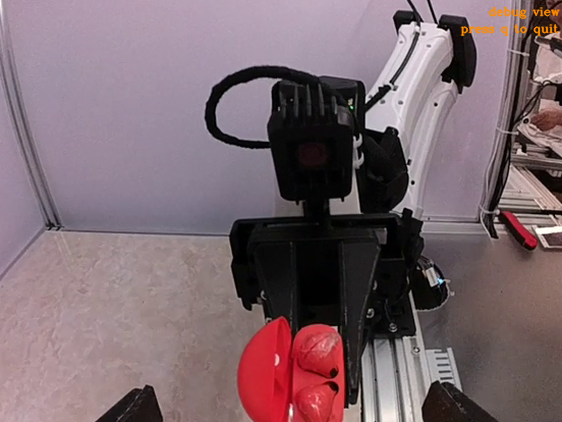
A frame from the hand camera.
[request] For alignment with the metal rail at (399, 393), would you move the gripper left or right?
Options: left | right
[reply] right
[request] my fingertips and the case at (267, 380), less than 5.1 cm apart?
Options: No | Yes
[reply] Yes
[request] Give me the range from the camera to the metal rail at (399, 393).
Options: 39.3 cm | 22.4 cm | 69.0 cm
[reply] 39.3 cm
